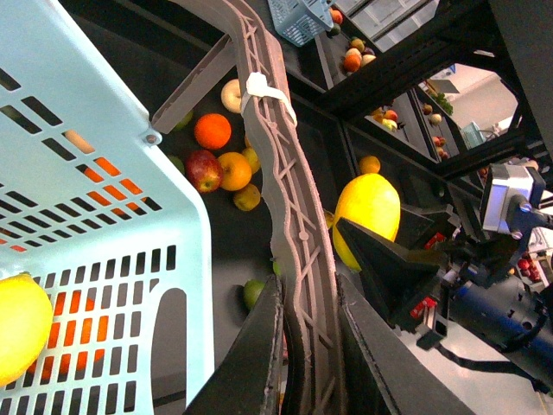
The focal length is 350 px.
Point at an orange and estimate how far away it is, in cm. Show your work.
Location: (212, 130)
Opposite edges: (194, 131), (231, 131)
Size in the image = 231 - 194 = 37 px
True size ≈ 7.7 cm
Distance = focal length × true size / size in the image = 350 × 7.7 / 37 = 72.8 cm
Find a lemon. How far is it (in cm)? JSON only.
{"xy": [23, 347], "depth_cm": 26.3}
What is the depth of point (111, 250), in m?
0.309
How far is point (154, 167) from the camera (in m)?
0.252
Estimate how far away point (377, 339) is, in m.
0.070
